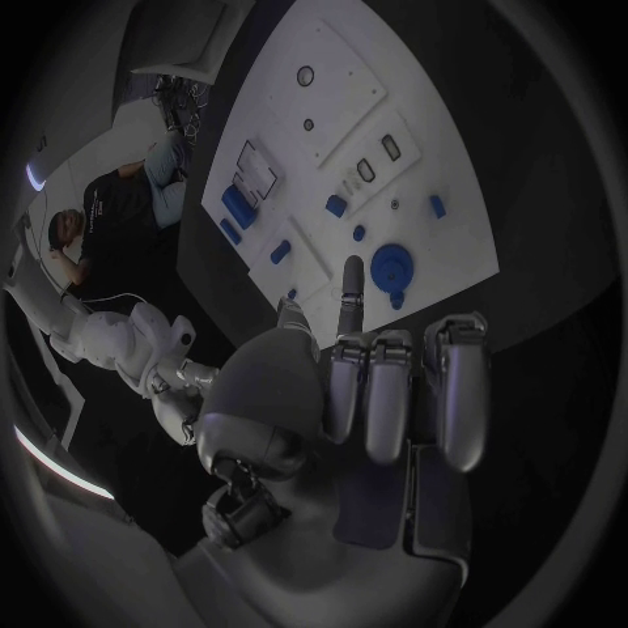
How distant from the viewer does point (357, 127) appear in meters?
0.155

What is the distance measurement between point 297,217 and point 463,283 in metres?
0.255

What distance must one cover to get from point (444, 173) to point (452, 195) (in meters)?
0.023

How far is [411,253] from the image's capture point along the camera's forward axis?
0.210 m

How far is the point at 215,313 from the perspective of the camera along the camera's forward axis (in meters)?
0.536

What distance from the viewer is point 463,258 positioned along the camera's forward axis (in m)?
0.178

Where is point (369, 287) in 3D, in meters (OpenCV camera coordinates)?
(0.084, -0.034, 0.265)

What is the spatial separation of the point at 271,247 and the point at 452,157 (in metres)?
0.279

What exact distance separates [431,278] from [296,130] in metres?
0.239

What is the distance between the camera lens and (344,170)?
0.184 meters

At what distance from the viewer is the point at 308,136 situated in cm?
17.5

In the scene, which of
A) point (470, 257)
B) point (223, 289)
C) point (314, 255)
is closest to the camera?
point (470, 257)

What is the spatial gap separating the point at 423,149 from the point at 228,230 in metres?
0.330

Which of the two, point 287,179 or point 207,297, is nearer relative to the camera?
point 287,179

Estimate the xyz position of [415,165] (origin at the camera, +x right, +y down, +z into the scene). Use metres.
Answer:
(0.113, -0.135, 0.153)

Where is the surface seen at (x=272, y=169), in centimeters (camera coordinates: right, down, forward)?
(-5.9, -15.8, 20.5)

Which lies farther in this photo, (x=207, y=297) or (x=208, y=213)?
(x=207, y=297)

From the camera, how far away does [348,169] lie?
0.181m

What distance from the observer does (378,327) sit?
0.297 meters

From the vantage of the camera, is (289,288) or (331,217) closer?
(331,217)

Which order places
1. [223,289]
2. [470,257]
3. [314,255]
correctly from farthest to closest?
[223,289]
[314,255]
[470,257]

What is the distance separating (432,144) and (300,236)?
20.2 cm

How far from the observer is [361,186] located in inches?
7.35
